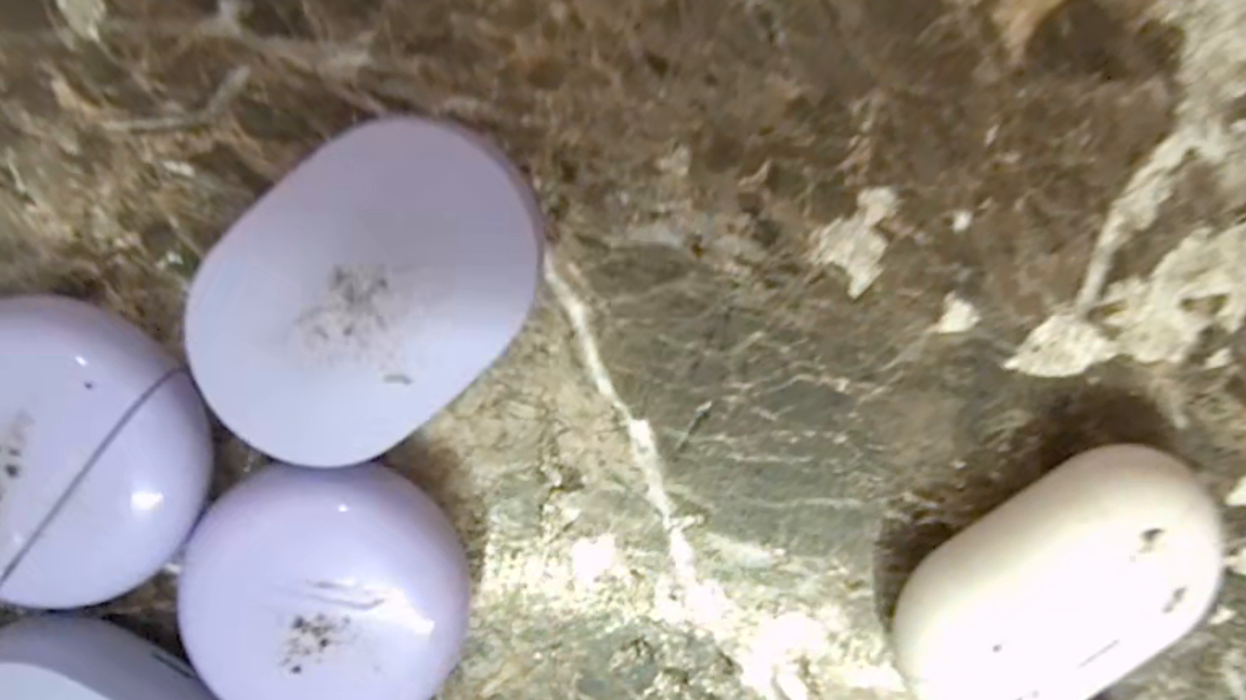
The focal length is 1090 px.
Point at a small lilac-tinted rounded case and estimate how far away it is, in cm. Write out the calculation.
Pixel: (326, 585)
Edges: (179, 603), (469, 603)
Size in the image = 469 − 179 = 290 px
Actual size ≈ 4.8 cm
Distance = focal length × actual size / size in the image = 1090 × 4.8 / 290 = 18.0 cm
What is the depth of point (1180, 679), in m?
0.234
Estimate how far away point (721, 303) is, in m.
0.201
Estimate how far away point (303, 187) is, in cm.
16.4
